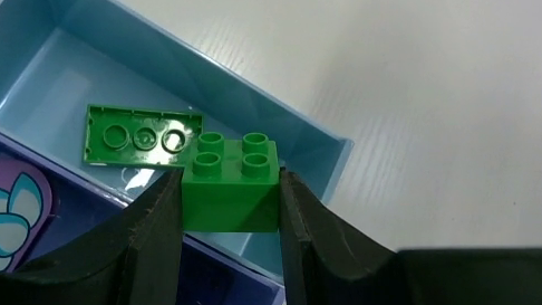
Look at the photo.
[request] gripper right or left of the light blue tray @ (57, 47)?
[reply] right
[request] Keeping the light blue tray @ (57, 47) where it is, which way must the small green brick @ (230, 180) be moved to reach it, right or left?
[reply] left
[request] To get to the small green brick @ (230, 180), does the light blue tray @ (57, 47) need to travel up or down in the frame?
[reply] down
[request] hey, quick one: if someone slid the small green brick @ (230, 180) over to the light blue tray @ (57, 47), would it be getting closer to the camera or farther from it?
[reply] farther
